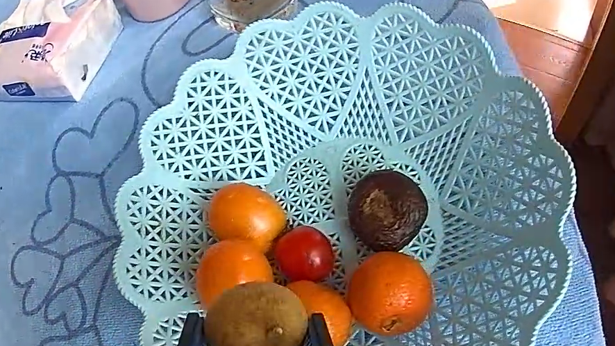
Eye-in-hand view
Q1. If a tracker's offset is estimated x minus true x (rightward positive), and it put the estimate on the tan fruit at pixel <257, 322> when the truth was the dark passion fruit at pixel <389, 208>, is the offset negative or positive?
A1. negative

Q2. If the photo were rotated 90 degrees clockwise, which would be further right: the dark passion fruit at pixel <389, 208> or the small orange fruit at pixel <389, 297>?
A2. the dark passion fruit

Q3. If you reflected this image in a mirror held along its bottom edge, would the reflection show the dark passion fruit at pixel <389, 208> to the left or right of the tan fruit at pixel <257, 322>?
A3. right

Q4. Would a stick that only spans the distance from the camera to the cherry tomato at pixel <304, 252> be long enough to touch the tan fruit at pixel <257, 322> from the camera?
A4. yes

